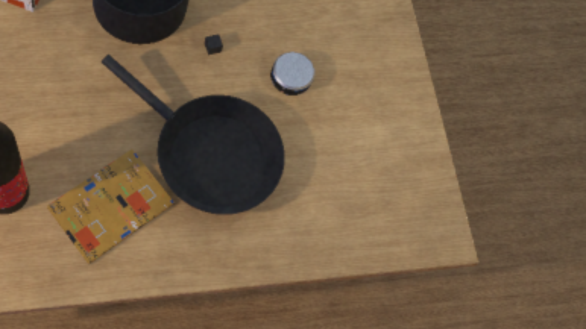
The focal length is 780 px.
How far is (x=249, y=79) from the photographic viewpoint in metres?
1.569

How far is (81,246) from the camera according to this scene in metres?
1.368

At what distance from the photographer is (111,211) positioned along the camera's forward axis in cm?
140.2

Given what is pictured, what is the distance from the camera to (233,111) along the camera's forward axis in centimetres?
151.6

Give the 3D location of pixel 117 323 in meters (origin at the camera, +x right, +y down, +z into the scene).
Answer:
(-0.444, 0.405, 1.956)

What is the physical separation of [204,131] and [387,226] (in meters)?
0.394

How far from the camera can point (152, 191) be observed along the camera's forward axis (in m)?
1.432

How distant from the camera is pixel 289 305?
2.072 meters

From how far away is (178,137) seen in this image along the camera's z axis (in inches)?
58.58

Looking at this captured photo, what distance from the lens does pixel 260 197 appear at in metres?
1.453

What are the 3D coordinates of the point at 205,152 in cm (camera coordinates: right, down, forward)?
(-16.8, -2.3, 149.0)

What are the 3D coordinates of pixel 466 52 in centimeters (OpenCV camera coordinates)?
(52.4, -34.4, 246.9)

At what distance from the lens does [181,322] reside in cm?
199.4
